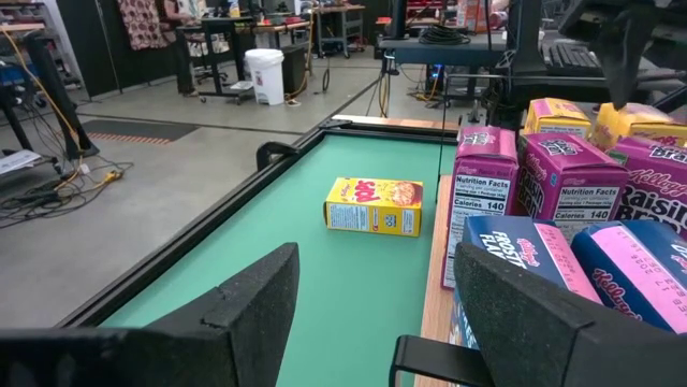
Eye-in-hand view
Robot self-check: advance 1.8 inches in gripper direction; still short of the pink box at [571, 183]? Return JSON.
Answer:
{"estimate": true}
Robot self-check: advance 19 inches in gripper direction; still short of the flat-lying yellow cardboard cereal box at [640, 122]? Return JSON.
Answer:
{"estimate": false}
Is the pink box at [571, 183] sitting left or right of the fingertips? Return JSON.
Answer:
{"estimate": "right"}
